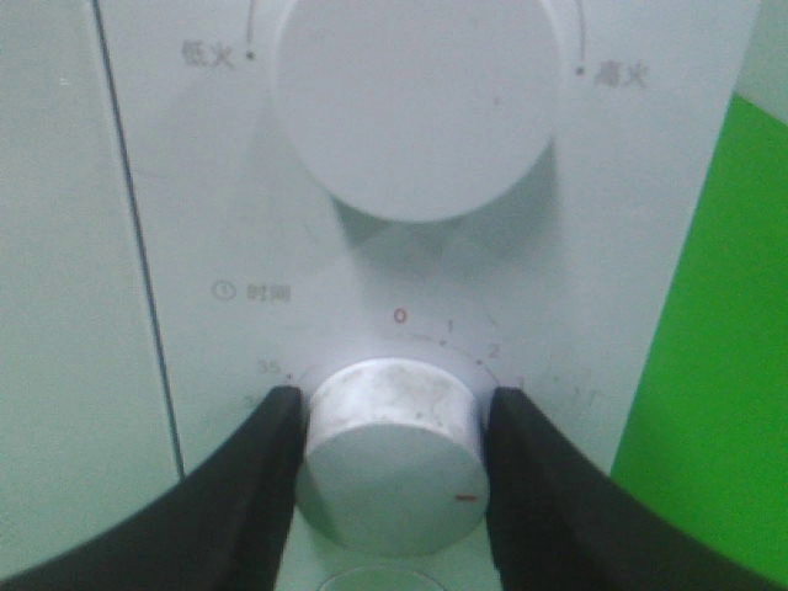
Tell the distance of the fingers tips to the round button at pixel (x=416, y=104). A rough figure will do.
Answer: 7 centimetres
